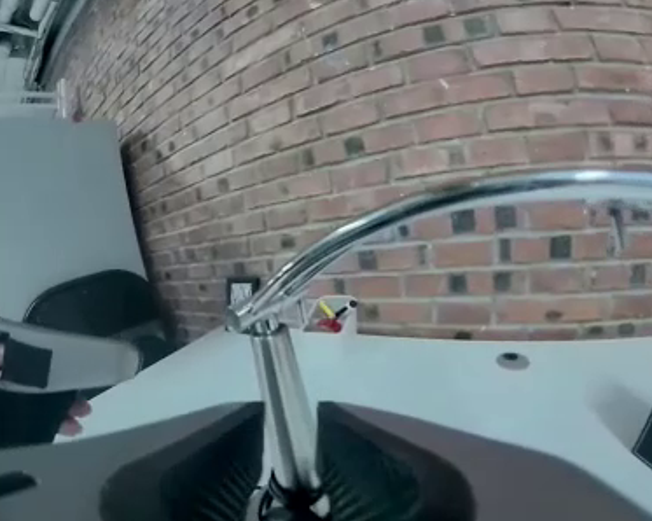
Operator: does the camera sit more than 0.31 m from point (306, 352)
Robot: Yes
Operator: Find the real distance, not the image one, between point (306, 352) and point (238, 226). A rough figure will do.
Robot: Around 0.37 m
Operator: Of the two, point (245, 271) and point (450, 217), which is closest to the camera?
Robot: Point (450, 217)
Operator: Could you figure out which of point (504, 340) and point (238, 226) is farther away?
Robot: Point (238, 226)
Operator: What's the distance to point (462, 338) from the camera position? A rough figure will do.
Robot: Around 0.52 m
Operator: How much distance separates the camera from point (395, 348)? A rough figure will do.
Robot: Around 0.52 m
